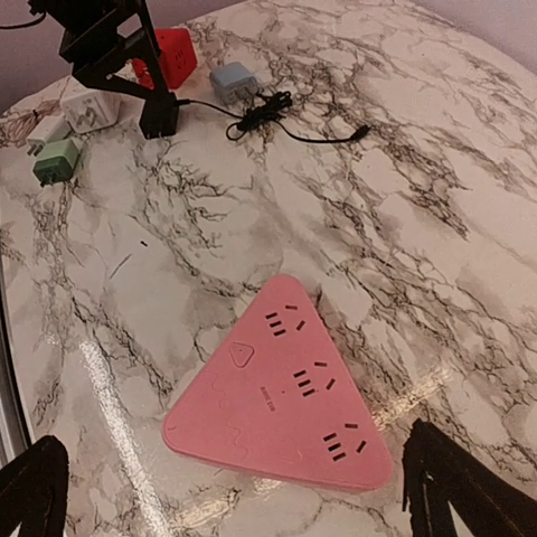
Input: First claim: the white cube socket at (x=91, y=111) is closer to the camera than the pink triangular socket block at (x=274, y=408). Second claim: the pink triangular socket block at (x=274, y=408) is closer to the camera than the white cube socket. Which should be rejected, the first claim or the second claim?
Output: The first claim.
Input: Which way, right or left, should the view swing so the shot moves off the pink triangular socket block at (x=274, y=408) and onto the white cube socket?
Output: Left.
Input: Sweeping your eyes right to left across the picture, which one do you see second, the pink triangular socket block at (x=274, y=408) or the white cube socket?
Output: The white cube socket.
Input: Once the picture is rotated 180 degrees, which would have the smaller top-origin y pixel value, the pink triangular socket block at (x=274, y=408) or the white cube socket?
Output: The pink triangular socket block.
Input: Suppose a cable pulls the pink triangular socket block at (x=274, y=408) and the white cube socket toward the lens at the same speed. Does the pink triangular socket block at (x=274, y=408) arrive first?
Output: Yes.
